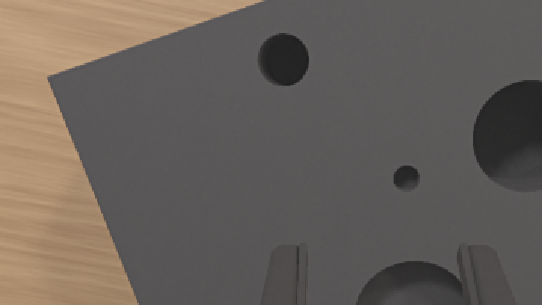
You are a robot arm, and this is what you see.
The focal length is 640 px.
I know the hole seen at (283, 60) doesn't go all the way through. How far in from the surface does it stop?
about 1.7 centimetres
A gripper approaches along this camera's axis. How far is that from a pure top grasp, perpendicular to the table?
about 9 degrees
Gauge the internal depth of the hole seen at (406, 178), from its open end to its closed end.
about 0.6 centimetres
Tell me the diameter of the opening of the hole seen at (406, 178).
about 0.7 centimetres
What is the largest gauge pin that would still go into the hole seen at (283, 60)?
about 1.4 centimetres
